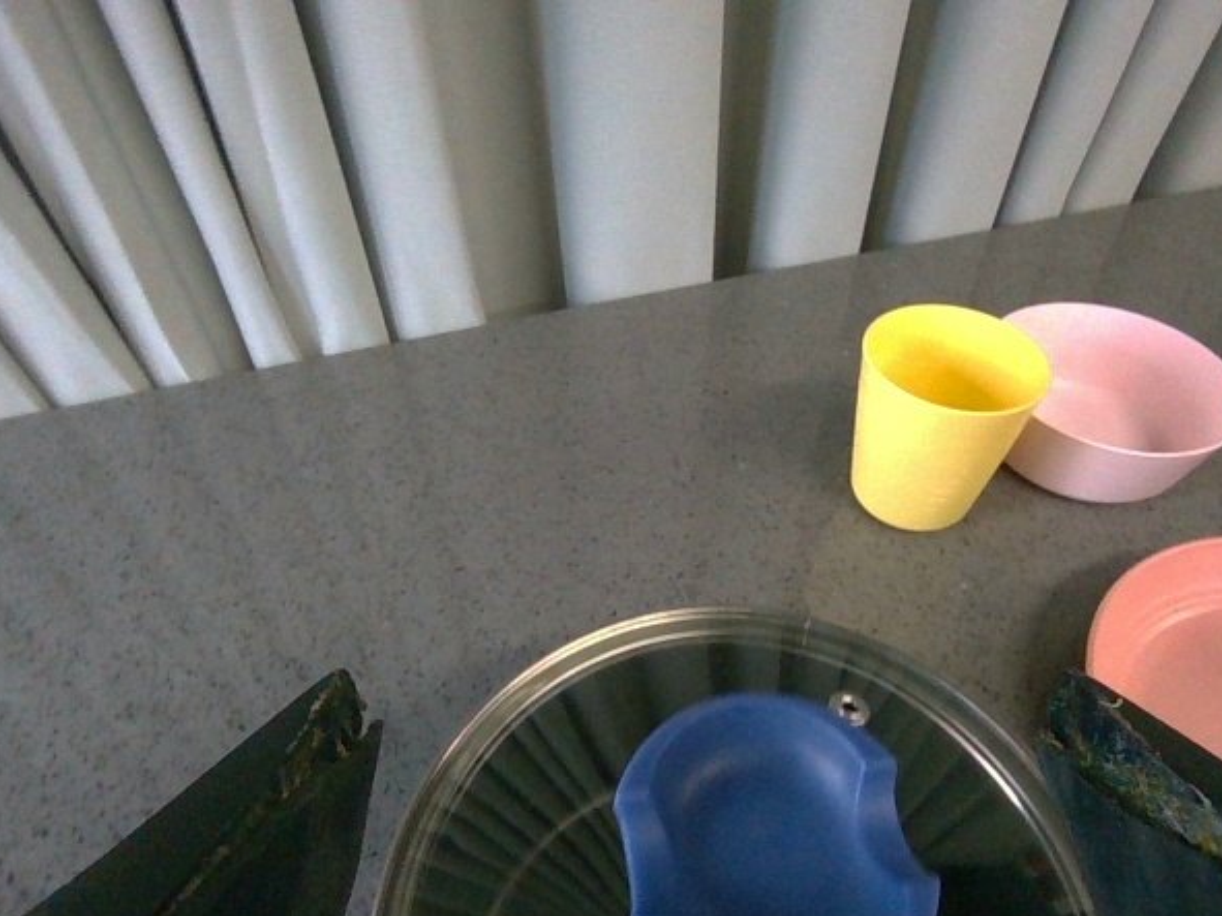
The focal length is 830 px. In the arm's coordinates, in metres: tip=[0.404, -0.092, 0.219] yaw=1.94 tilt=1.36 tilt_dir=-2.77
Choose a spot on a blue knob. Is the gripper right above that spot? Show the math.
Blue knob: at (774, 848)
Where the gripper would land: (664, 897)
Gap right in the picture ≈ 0.022 m
Gap up in the picture ≈ 0.012 m
Picture right, in the arm's axes = (cos(yaw), sin(yaw)) = (cos(1.94), sin(1.94)) = (-0.361, 0.933)
Picture up, in the arm's axes = (-sin(yaw), cos(yaw)) = (-0.933, -0.361)
Move = gap right × picture right + gap up × picture up = 0.022 × (-0.361, 0.933) + 0.012 × (-0.933, -0.361) = (-0.019, 0.016) m
Target = tip + move = (0.404, -0.092) + (-0.019, 0.016) = (0.385, -0.076) m
Length of the move = √((-0.019)² + 0.016²) = 0.025 m
Lined up (within 0.02 m)? 0.025 ≥ 0.02, so no
